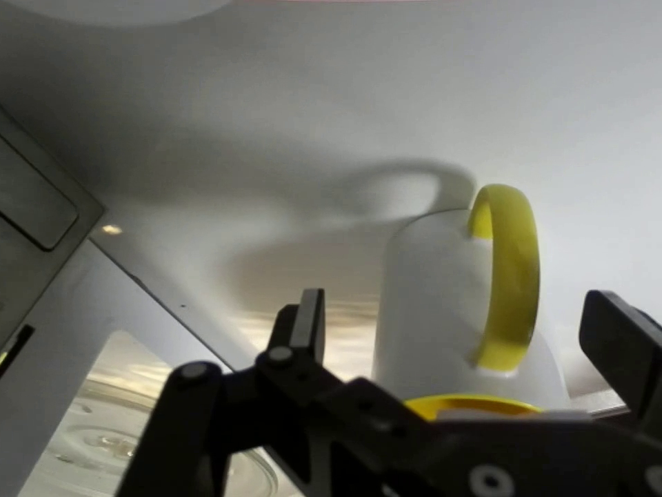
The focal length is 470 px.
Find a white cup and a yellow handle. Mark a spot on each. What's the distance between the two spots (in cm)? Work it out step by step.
White cup: at (461, 347), depth: about 17.0 cm
Yellow handle: at (500, 218), depth: about 16.9 cm
Difference in the image plane: about 4.8 cm
Depth difference = 17.0 - 16.9 = 0.1 cm
Distance = sqrt(difference in the image plane^2 + depth difference^2) = sqrt(4.8^2 + 0.1^2) = 4.8 cm
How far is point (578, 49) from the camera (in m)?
0.17
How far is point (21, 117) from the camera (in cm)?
21.7
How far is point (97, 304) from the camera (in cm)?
25.0
